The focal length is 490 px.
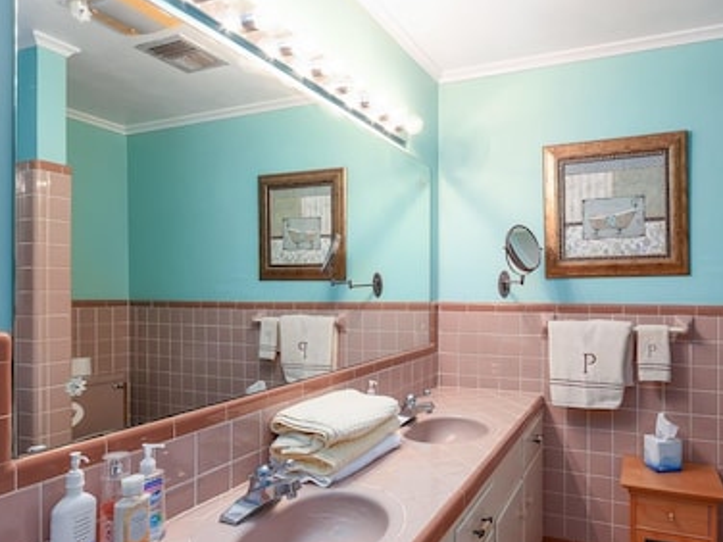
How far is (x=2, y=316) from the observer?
0.88 metres

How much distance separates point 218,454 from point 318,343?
53cm

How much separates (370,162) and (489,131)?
2.48 ft

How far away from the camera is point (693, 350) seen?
1885 millimetres

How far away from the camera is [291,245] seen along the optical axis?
1.62 meters

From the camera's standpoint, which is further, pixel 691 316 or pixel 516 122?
pixel 516 122

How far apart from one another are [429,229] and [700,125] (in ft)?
4.13

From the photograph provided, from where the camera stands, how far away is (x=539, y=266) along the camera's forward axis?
2205 mm

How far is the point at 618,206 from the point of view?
2042 mm

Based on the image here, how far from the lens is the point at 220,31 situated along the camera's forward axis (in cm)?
134

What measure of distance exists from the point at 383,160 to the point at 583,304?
3.62ft

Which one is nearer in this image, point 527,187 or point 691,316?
point 691,316

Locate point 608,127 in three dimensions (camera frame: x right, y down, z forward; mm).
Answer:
(1121, -644, 2096)

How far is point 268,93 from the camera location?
1496 millimetres

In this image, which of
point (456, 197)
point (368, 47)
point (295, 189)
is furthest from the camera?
point (456, 197)

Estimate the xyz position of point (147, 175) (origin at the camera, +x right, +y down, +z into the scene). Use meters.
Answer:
(-0.47, -0.21, 1.20)

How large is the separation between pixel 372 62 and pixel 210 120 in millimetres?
874

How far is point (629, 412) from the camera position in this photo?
2.00 m

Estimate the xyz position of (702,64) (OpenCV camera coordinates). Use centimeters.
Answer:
(145, -88, 193)

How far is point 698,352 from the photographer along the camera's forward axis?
1876 millimetres

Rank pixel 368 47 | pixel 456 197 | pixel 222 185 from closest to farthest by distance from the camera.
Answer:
pixel 222 185 → pixel 368 47 → pixel 456 197

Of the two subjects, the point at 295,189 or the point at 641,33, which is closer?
the point at 295,189

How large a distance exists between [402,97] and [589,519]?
2.11 metres
